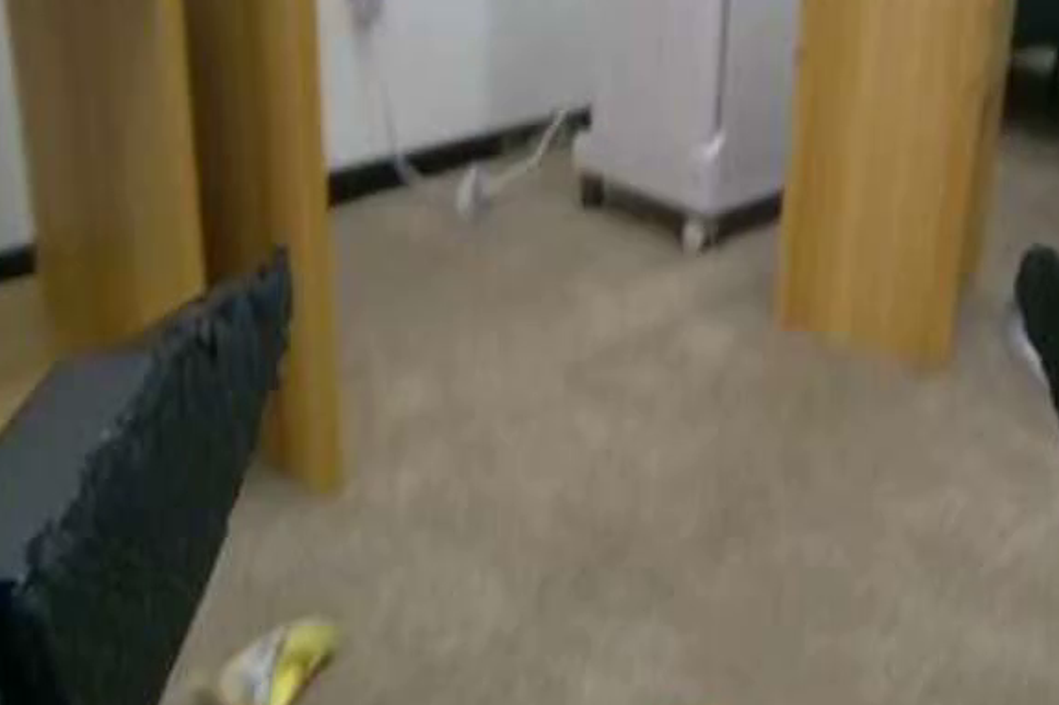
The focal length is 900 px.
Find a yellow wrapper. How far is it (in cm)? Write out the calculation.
Position in the image: (275, 667)
Edges: (243, 649), (299, 692)
Size in pixels = sqrt((299 - 243)^2 + (692 - 649)^2) = 71 px
Actual size ≈ 5.1 cm
Distance = focal length * actual size / size in pixels = 900 * 5.1 / 71 = 64.6 cm
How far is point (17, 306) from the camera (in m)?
0.95
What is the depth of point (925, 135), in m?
1.11
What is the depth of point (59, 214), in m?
0.93
